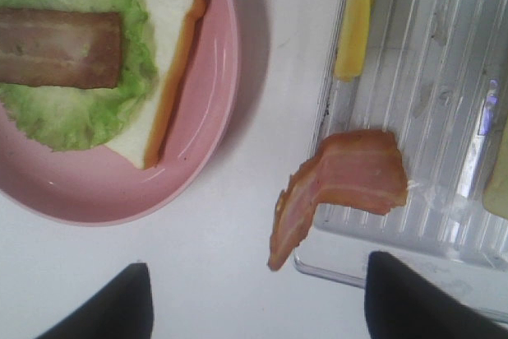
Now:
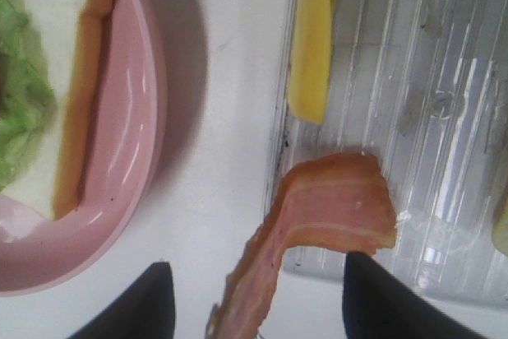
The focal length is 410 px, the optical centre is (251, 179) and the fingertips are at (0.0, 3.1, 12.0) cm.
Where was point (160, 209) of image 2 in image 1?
[220, 171]
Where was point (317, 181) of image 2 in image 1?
[347, 150]
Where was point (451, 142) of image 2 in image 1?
[452, 126]
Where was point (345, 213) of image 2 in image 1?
[367, 178]
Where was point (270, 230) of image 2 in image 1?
[311, 169]
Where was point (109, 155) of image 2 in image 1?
[188, 123]
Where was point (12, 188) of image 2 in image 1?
[115, 141]
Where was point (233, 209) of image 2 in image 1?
[279, 173]
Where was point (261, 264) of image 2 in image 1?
[305, 190]
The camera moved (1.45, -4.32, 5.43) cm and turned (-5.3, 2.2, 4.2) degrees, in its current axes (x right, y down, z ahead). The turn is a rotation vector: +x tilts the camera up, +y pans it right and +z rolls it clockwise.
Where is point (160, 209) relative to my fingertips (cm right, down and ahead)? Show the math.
Match in image 1: (220, 171)
Lens distortion: small
Without the rotation = (220, 171) rotated by (5.3, -2.2, -4.2) degrees = (202, 136)
Shift in y = 136 - 209 = -73 px
Pixels from centre = 136 - 179 = -43 px
Depth = (focal length * move down - pixels from centre * move ahead) / shift = (410 * (-4.32) - (-43) * 5.43) / (-73) = (-1771.2 - (-233.49)) / (-73) = -1537.71 / (-73) = 21.1 cm
Right of the camera = (x - centre x) * depth / focal length = (160 - 251) * 21.1 / 410 = -4.7 cm
Down from the camera = (y - centre y) * depth / focal length = (209 - 179) * 21.1 / 410 = 1.5 cm
From the fingertips = (right, down, depth) - fingertips = (-4.7, 1.5, 21.1) - (0.0, 3.1, 12.0) = (-4.7, -1.6, 9.1) cm
Between the fingers? no
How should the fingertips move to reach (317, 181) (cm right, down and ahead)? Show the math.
Match in image 1: (347, 150)
Lens distortion: small
Without the rotation = (347, 150) rotated by (5.3, -2.2, -4.2) degrees = (328, 106)
Shift in y = 106 - 181 = -75 px
Pixels from centre = 106 - 179 = -73 px
Depth = (focal length * move down - pixels from centre * move ahead) / shift = (410 * (-4.32) - (-73) * 5.43) / (-75) = (-1771.2 - (-396.39)) / (-75) = -1374.81 / (-75) = 18.3 cm
Right of the camera = (x - centre x) * depth / focal length = (317 - 251) * 18.3 / 410 = 2.9 cm
Down from the camera = (y - centre y) * depth / focal length = (181 - 179) * 18.3 / 410 = 0.1 cm
From the fingertips = (right, down, depth) - fingertips = (2.9, 0.1, 18.3) - (0.0, 3.1, 12.0) = (2.9, -3.0, 6.3) cm
Between the fingers? no
